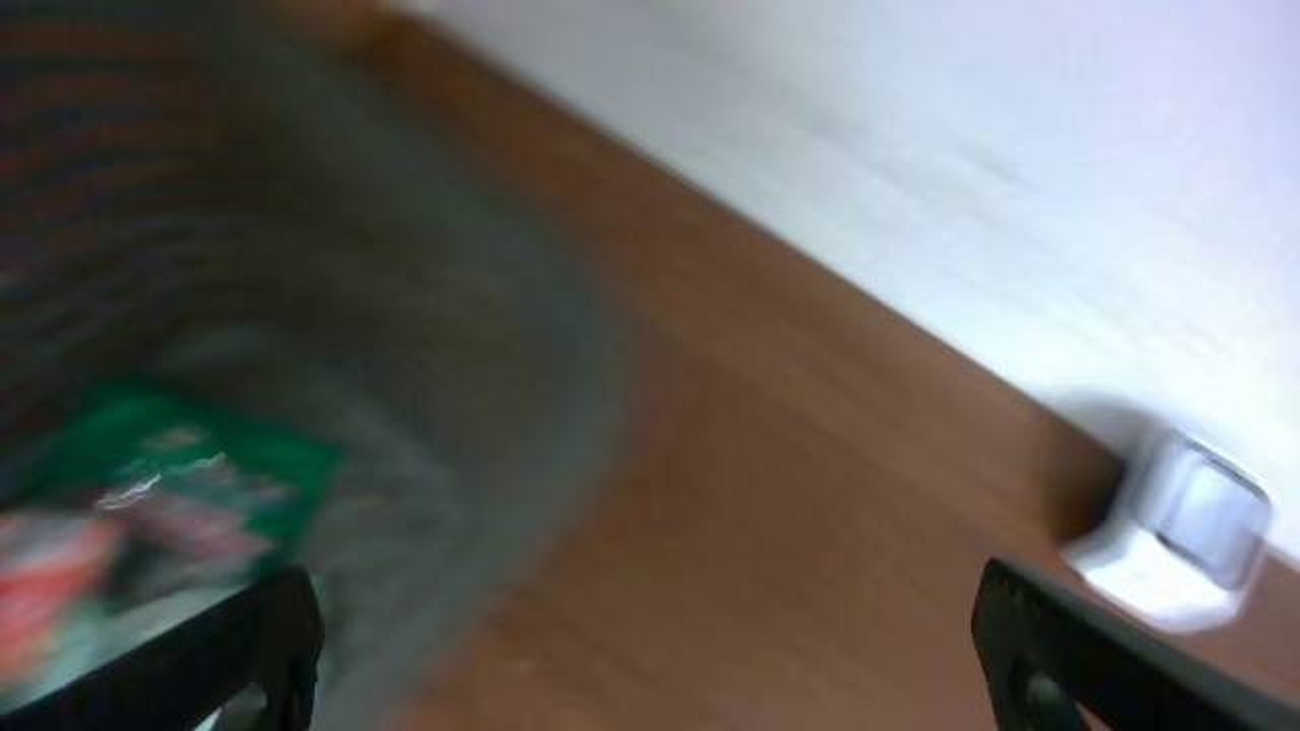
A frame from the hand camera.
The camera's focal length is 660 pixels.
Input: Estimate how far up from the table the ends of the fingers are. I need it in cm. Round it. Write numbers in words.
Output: thirty-seven centimetres
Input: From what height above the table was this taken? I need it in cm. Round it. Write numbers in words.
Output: forty-seven centimetres
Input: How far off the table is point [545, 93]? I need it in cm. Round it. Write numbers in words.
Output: two centimetres
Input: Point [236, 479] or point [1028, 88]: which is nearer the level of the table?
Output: point [236, 479]
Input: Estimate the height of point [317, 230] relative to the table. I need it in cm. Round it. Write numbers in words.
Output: zero centimetres
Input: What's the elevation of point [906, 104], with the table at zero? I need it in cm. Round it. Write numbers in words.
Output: eighteen centimetres
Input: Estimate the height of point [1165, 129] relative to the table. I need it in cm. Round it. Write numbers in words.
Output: twenty-five centimetres
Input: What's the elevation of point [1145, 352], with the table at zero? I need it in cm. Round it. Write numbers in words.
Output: ten centimetres
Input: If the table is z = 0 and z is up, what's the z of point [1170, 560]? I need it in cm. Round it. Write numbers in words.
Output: six centimetres
